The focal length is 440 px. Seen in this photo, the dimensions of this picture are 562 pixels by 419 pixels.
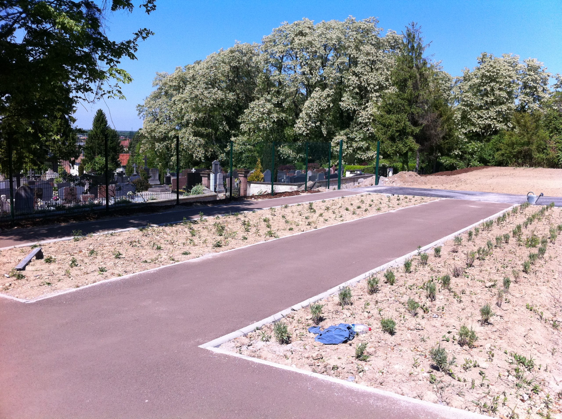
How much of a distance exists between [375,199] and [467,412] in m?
17.2

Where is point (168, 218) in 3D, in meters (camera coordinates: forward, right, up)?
(13.68, -3.47, -0.28)

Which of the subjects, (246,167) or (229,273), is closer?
(229,273)

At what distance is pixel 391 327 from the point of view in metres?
5.45

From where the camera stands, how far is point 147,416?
381 centimetres

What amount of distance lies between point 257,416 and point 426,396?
159cm

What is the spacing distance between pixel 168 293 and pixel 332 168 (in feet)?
68.1

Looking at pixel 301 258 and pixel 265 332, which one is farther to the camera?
pixel 301 258

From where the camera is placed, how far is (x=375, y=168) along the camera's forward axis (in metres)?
28.5

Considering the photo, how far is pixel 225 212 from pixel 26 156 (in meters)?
7.64

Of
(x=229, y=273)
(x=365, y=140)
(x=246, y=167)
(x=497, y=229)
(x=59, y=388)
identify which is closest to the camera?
(x=59, y=388)

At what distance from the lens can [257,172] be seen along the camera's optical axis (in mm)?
21922

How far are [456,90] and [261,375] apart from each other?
45.2 meters

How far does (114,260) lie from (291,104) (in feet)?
103

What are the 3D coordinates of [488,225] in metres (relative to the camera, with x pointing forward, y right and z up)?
(12.48, 5.82, -0.46)

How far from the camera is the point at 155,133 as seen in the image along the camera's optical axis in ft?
127

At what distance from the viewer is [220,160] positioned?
93.4 ft

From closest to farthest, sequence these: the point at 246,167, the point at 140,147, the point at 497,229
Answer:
the point at 497,229 < the point at 140,147 < the point at 246,167

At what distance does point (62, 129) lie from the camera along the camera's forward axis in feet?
61.3

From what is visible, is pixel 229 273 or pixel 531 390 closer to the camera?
pixel 531 390

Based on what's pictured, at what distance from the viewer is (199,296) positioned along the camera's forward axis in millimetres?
6840

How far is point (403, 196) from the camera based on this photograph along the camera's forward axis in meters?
22.1

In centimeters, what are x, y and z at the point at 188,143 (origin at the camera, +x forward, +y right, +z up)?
(3603, -746, 538)
